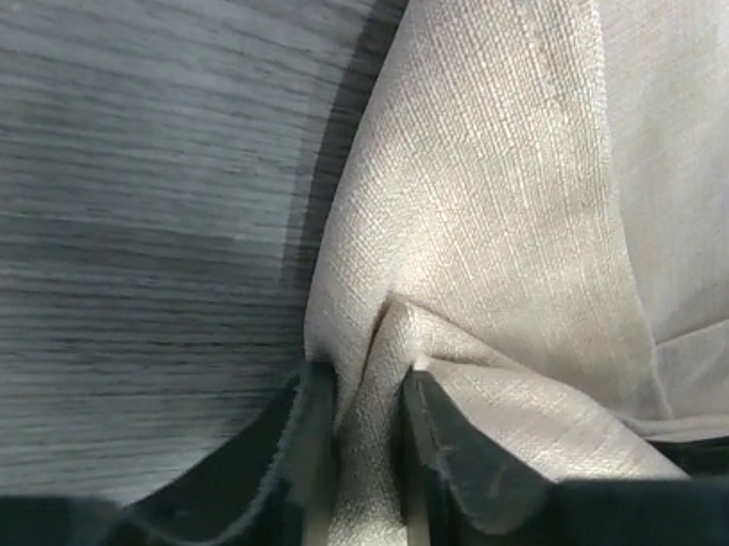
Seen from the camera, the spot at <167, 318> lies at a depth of 0.13 m.
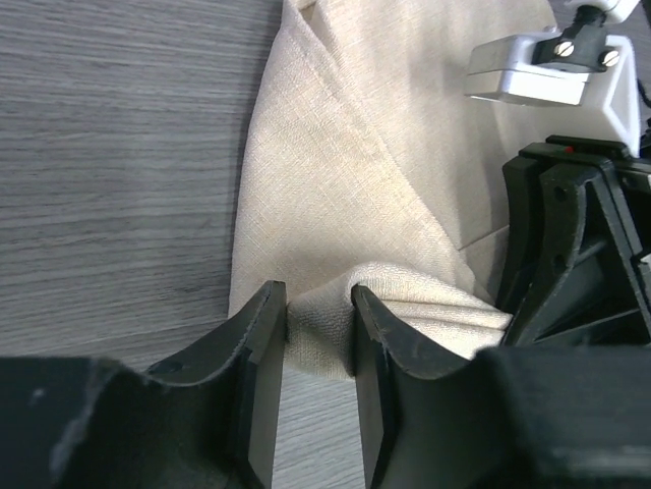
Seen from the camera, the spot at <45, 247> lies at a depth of 0.14 m.
